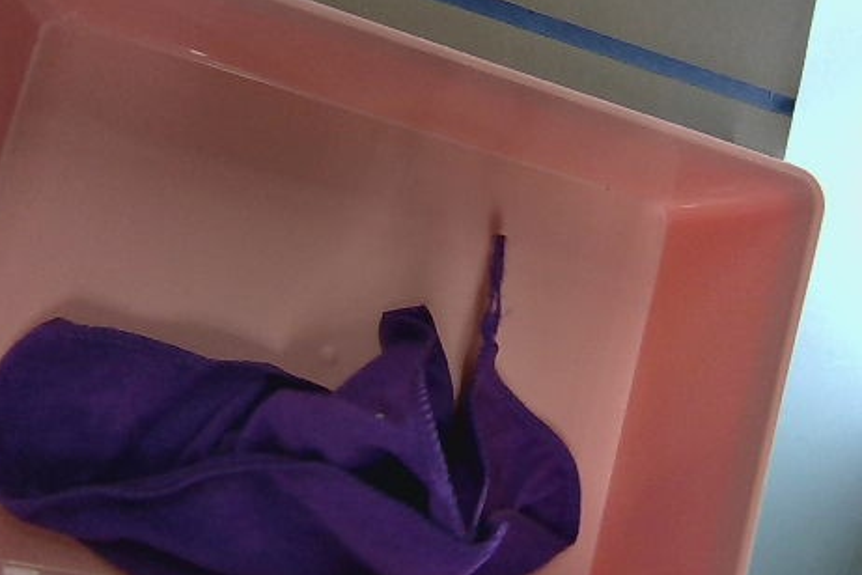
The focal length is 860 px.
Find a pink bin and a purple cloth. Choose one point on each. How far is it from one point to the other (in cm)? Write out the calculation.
Pink bin: pixel (698, 406), depth ≈ 38.4 cm
Purple cloth: pixel (262, 469), depth ≈ 36.5 cm
Difference across the image ≈ 19.2 cm
Depth difference = 38.4 − 36.5 = 1.9 cm
Straight-line distance = √(difference across the image² + depth difference²) = √(19.2² + 1.9²) = 19.3 cm
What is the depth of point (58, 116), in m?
0.36
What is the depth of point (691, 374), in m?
0.39
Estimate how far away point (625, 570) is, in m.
0.40
